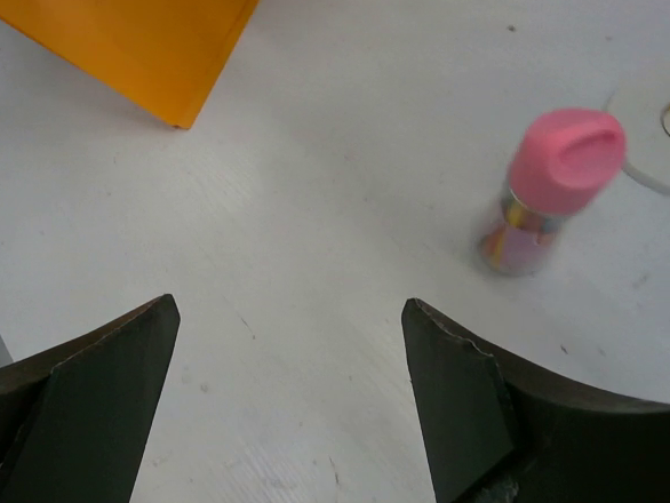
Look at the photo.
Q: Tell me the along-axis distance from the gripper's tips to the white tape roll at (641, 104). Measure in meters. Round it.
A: About 0.21 meters.
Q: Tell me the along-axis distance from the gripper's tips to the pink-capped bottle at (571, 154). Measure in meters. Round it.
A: About 0.07 meters.
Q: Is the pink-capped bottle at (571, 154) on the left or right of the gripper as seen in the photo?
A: Right.
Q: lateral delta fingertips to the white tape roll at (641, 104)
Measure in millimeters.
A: Right: 247 millimeters.
